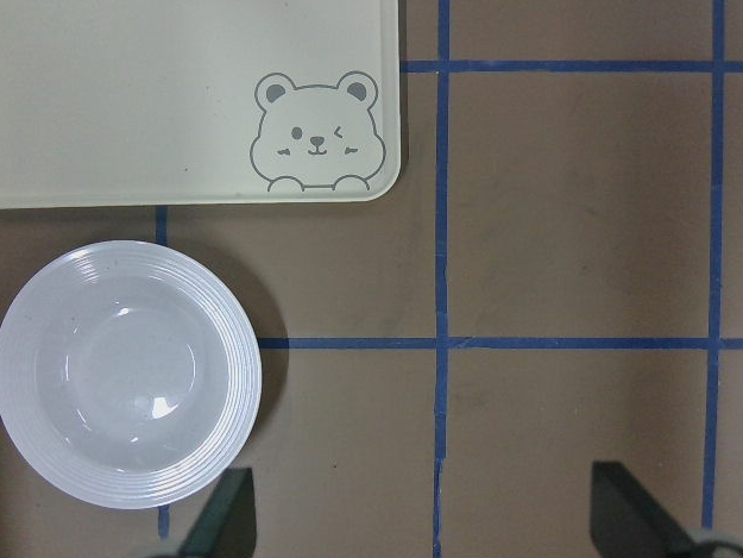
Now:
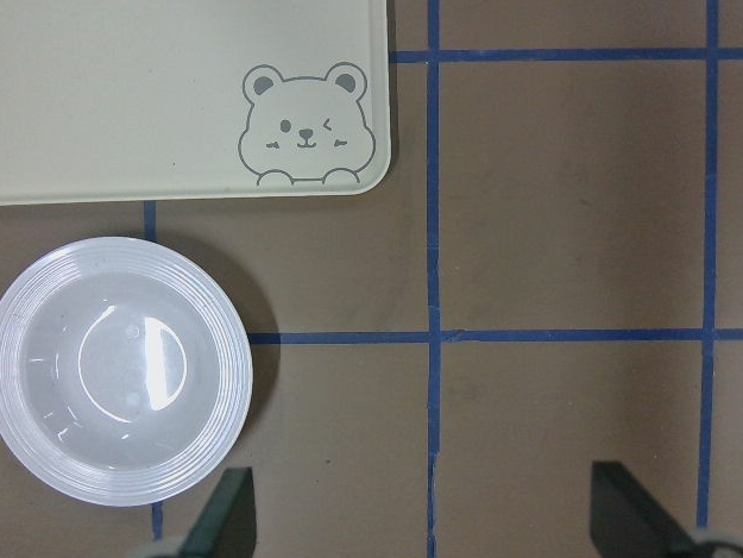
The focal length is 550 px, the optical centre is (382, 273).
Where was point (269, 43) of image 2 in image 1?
[282, 51]
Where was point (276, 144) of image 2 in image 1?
[287, 151]
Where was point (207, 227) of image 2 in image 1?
[218, 232]
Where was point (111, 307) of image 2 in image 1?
[121, 310]
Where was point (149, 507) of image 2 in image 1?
[156, 510]
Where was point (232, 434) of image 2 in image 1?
[240, 438]
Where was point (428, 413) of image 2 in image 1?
[435, 419]
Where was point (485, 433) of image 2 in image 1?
[491, 440]
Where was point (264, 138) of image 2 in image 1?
[275, 145]
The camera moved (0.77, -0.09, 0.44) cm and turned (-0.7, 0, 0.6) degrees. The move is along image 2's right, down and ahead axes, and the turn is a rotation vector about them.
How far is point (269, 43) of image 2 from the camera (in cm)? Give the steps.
Same point in image 1: (282, 51)
Lens distortion: small
Without the rotation = (282, 51) rotated by (0.7, 0, -0.6) degrees = (279, 44)
Disparity in x = 279 - 269 = 10 px
Pixels from centre = 279 - 382 = -103 px
Depth = (focal length * move right - pixels from centre * move ahead) / disparity = (550 * 0.77 - (-103) * 0.44) / 10 = (423.5 - (-45.32)) / 10 = 468.82 / 10 = 46.9 cm
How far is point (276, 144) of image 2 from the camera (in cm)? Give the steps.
Same point in image 1: (287, 151)
Lens distortion: small
Without the rotation = (287, 151) rotated by (0.7, 0, -0.6) degrees = (285, 145)
Disparity in x = 285 - 276 = 9 px, too small to triangulate
Depth ≈ 46.9 cm
